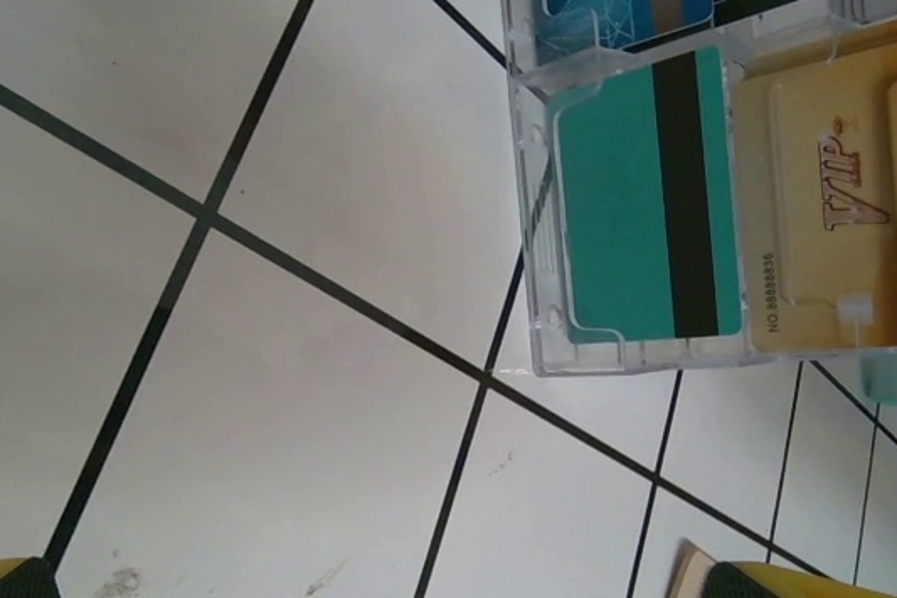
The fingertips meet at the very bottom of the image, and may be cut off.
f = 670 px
The darker rectangle located at (x=679, y=110), left of the hand or right of it?
right

Say how far the tool tip is from the card located at (x=648, y=234). Answer in centimeters.
approximately 15.7 cm

Along the gripper's pointing direction, would the darker rectangle located at (x=679, y=110) lie beyond a 10 cm advance?
yes

